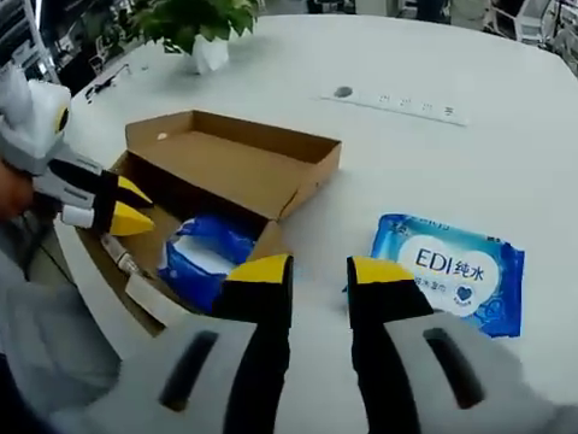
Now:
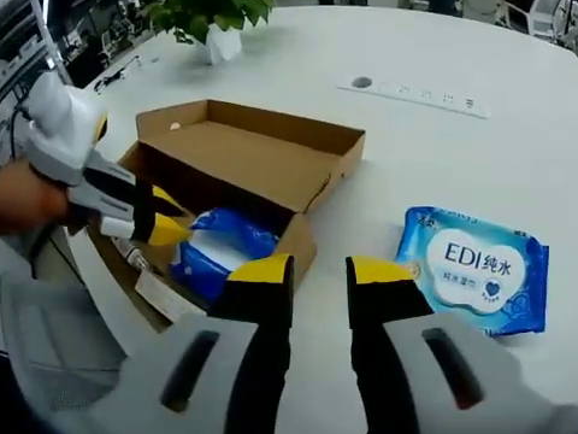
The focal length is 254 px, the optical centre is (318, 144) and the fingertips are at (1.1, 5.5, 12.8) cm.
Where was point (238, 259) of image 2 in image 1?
[219, 263]
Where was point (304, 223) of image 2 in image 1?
[277, 230]
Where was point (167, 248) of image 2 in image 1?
[154, 253]
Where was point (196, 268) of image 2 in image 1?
[181, 271]
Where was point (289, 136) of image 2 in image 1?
[269, 146]
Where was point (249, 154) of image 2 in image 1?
[231, 164]
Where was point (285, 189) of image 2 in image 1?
[261, 198]
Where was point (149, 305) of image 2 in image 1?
[139, 306]
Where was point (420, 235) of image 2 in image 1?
[392, 241]
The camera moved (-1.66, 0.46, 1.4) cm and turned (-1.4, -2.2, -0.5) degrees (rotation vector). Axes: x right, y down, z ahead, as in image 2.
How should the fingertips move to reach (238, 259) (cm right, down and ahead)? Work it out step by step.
Same point in image 1: (219, 263)
Lens distortion: too large to triangulate
Depth by eye: about 22.1 cm
Right of the camera: about -7.8 cm
Down from the camera: about 11.2 cm
From the fingertips = (right, down, depth) - fingertips = (-7.8, 11.2, 22.1) - (1.1, 5.5, 12.8) = (-8.9, 5.7, 9.3) cm
Between the fingers? no
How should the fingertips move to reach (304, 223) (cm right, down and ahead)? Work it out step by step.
Same point in image 1: (277, 230)
Lens distortion: too large to triangulate
Depth by eye: about 20.8 cm
Right of the camera: about -1.2 cm
Down from the camera: about 6.7 cm
From the fingertips = (right, down, depth) - fingertips = (-1.2, 6.7, 20.8) - (1.1, 5.5, 12.8) = (-2.3, 1.2, 8.0) cm
Between the fingers? no
